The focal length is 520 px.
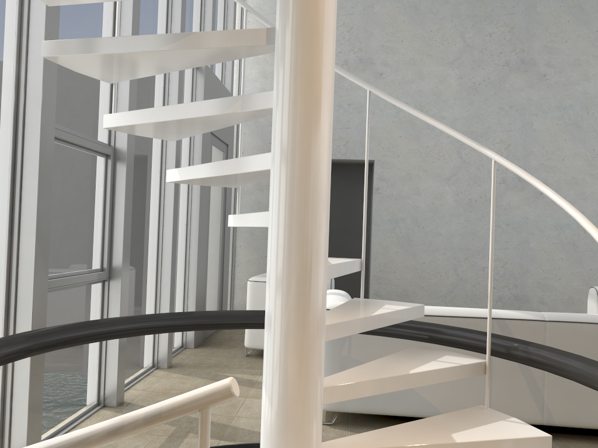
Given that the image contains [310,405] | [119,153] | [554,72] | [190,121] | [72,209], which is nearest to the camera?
[310,405]

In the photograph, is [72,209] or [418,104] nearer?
[72,209]

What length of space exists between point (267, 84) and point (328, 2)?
538cm

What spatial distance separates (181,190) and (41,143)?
7.74 feet

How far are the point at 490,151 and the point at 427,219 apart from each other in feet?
14.7

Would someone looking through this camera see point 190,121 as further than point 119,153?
No

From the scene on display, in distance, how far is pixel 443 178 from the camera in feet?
21.8

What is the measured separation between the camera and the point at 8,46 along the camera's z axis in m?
2.26

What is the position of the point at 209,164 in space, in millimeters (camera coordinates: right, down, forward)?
(-371, -245, 2142)

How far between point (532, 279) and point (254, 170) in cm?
565

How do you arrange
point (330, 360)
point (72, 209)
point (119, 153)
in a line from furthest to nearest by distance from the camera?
point (119, 153)
point (330, 360)
point (72, 209)

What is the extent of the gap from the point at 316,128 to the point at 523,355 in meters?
1.32

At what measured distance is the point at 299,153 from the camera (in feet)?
5.28

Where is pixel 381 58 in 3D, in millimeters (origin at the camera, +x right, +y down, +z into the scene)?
(1076, -2162, 6740)

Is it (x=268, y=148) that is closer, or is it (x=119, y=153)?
(x=119, y=153)

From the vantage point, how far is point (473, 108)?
261 inches

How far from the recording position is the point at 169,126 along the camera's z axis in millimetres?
2132

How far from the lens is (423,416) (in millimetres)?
2960

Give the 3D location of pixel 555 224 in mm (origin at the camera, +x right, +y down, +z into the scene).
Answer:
(3217, 11, 6506)

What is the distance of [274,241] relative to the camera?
1639mm

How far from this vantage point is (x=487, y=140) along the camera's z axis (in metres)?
6.60

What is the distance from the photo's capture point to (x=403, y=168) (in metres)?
6.69

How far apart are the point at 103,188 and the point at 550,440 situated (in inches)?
106
